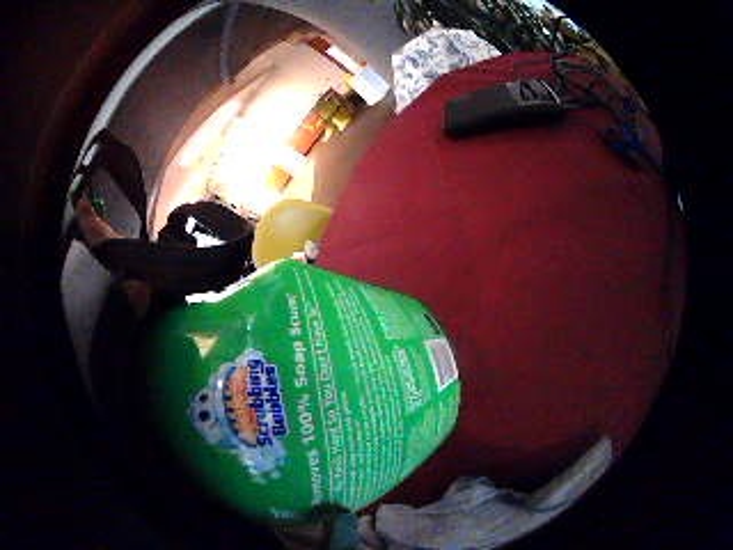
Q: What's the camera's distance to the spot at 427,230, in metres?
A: About 0.182 m.
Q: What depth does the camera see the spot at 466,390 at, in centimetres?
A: Depth: 9.9 cm.
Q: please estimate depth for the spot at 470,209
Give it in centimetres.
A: 14.7 cm or so.
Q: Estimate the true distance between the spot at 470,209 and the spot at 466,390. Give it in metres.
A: My estimate is 0.156 m.
